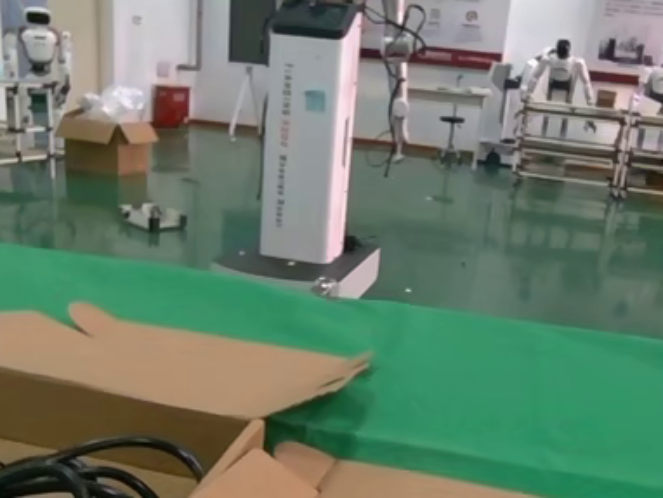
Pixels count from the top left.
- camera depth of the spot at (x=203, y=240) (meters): 3.89
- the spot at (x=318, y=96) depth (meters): 2.53
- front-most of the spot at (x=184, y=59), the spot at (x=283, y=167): spot at (x=283, y=167)
